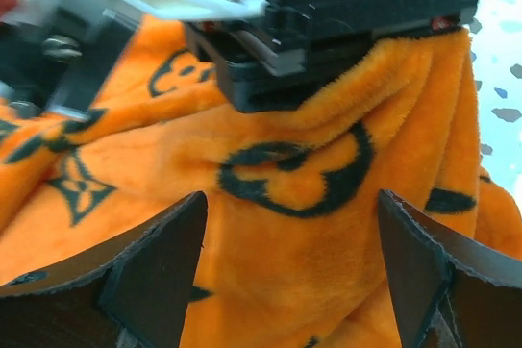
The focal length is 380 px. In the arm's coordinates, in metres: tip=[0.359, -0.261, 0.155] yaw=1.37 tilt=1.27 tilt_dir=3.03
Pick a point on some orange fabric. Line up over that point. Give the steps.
Orange fabric: pixel (291, 278)
Spot straight below the gripper: (293, 198)
Offset right in the picture ≈ -0.005 m
Offset up in the picture ≈ -0.029 m
Picture right, in the arm's axes = (cos(yaw), sin(yaw)) = (cos(1.37), sin(1.37)) = (0.199, 0.980)
Picture up, in the arm's axes = (-sin(yaw), cos(yaw)) = (-0.980, 0.199)
Move = offset right × picture right + offset up × picture up = -0.005 × (0.199, 0.980) + (-0.029) × (-0.980, 0.199) = (0.027, -0.011) m
New position = tip + move = (0.359, -0.261) + (0.027, -0.011) = (0.386, -0.272) m
Distance to move = √(0.027² + (-0.011)²) = 0.029 m
Lined up already (within 0.02 m)? 0.029 ≥ 0.02, so no
